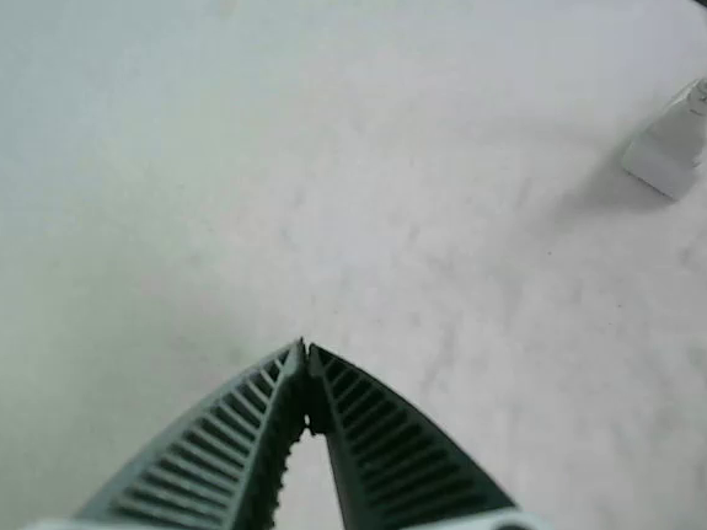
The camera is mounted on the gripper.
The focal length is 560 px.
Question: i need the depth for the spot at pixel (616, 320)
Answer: Around 19.8 cm.

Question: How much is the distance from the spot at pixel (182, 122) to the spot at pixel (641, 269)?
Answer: Around 19.3 cm.

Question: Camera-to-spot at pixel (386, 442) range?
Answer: Around 9.5 cm.

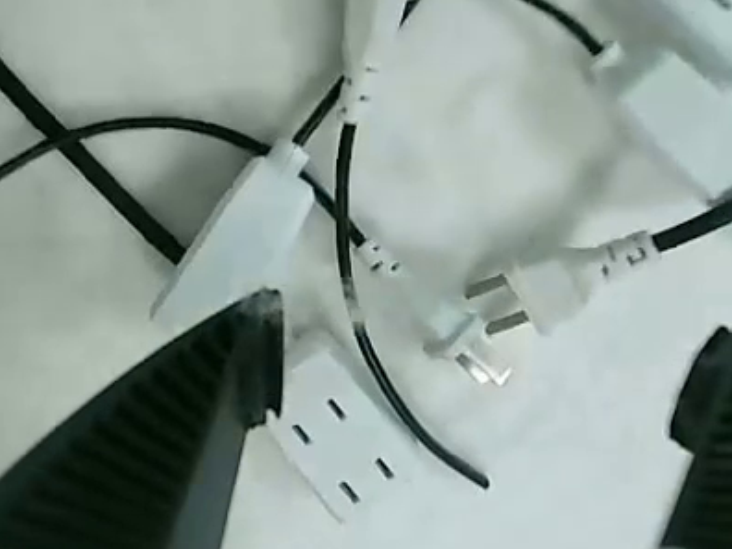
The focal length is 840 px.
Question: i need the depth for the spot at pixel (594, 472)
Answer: Around 26.4 cm.

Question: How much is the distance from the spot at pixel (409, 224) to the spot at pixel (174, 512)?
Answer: Around 15.3 cm.

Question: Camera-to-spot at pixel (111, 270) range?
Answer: Around 22.9 cm.

